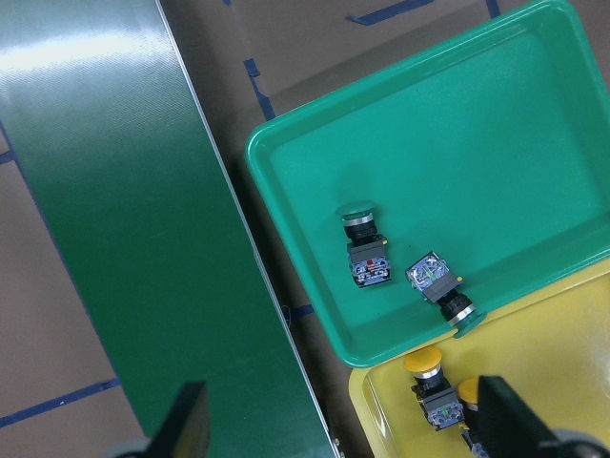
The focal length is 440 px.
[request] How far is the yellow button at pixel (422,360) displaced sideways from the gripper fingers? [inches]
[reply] 4.0 inches right
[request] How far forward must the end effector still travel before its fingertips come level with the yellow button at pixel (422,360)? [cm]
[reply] 27.0 centimetres
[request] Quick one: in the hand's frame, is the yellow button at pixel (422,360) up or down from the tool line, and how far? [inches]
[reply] 4.0 inches down
